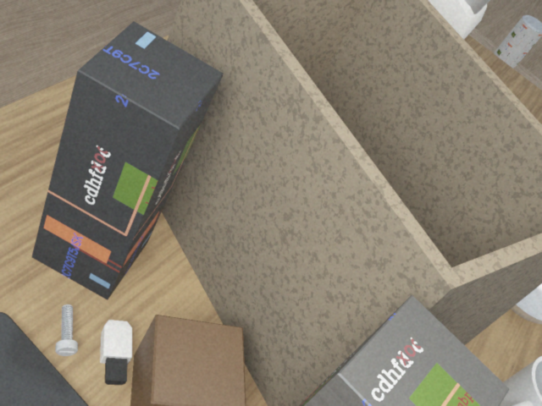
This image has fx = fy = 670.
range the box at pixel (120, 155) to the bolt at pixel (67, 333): 14.9 cm.
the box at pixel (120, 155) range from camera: 41.9 cm.
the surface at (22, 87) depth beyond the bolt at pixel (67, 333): 134.1 cm.
